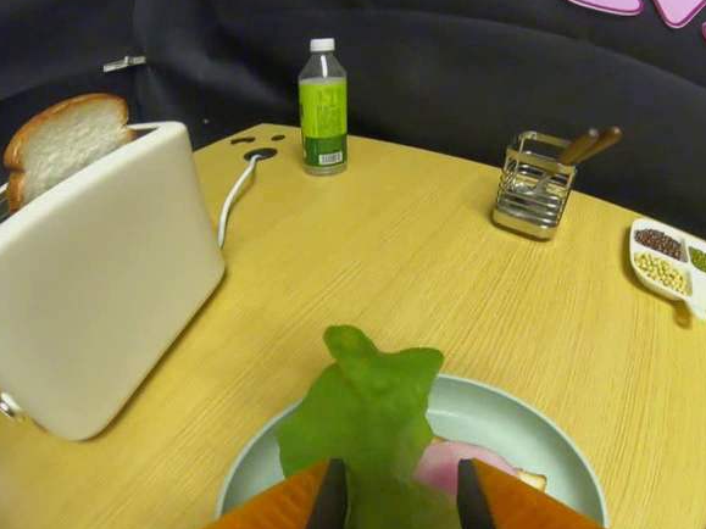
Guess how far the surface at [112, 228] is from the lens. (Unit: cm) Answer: about 20.7 cm
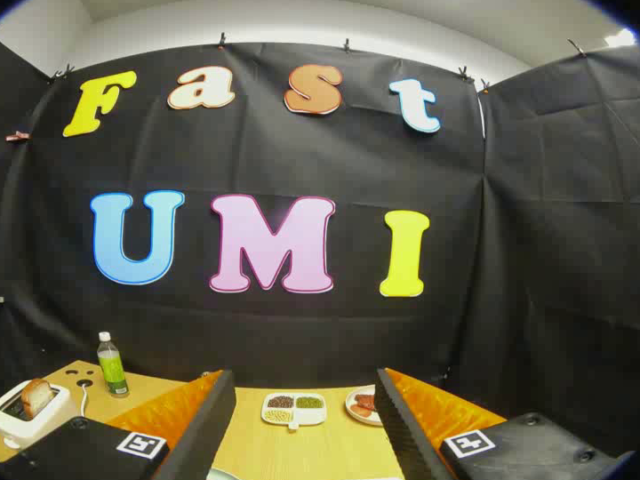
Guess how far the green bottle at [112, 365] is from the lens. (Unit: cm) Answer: about 54.1 cm
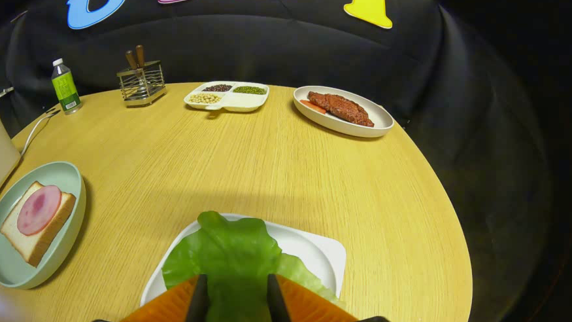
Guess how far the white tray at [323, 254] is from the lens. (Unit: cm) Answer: about 16.7 cm
